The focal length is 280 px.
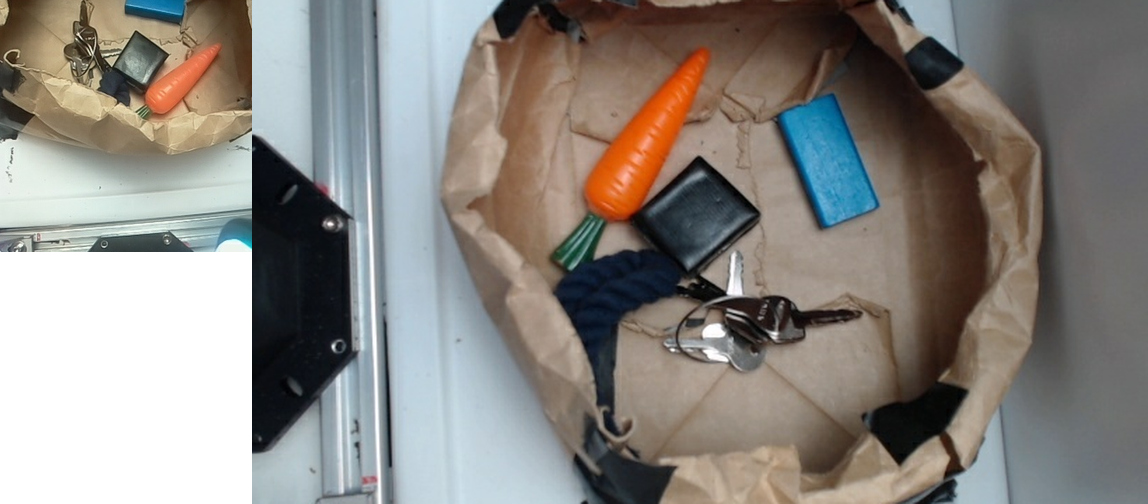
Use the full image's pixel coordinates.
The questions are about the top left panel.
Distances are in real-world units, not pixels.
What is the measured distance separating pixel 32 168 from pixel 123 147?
0.13m

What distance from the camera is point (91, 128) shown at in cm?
19.4

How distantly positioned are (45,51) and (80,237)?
0.663ft

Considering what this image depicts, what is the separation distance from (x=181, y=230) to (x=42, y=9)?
0.28 metres

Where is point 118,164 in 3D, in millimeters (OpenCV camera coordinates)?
(-7, 40, 299)

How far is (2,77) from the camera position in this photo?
18.0 centimetres

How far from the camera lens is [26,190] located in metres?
0.29

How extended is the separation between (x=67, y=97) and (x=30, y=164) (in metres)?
0.14

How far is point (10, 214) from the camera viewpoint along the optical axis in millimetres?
285

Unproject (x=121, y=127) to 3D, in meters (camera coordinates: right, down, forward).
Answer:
(-0.003, 0.001, 0.191)

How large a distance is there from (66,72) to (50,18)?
65mm

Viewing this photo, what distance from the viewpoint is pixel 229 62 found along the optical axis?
0.31 meters

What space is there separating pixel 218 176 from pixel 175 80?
11.2cm

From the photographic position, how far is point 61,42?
12.02 inches

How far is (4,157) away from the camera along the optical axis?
0.29 meters

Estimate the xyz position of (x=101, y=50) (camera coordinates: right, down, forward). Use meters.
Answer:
(-0.026, -0.081, 0.305)

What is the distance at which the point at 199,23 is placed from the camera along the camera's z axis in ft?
1.02

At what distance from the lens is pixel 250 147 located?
12.27 inches
